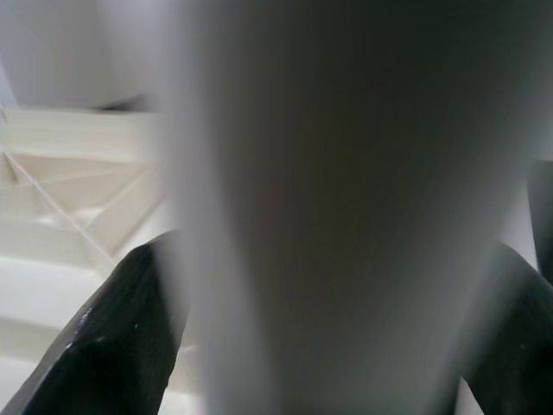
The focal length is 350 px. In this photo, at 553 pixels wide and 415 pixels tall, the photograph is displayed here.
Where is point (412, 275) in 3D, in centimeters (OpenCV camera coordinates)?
(2.7, 1.5, 6.8)

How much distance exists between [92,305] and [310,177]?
0.045m

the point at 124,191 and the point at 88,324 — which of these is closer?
the point at 88,324

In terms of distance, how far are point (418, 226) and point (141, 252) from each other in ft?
0.187

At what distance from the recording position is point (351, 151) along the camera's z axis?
0.061 metres

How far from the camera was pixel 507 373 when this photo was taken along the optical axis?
68 mm

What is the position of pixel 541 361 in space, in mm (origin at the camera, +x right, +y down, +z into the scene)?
(45, 27, 58)

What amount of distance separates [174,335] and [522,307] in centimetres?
7.1

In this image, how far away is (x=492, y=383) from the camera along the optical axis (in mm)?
70

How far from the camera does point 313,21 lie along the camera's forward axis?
0.066 metres

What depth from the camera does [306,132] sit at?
0.061 metres

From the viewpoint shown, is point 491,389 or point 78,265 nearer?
point 491,389

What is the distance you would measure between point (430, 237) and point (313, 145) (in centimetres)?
3.3

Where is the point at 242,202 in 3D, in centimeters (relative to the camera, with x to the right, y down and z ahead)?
(-0.7, 0.0, 7.2)

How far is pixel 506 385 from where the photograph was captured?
0.220ft

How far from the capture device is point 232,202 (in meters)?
0.074

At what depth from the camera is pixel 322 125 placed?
2.39 inches

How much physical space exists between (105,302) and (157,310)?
11mm

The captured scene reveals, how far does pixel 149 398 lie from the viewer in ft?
0.225
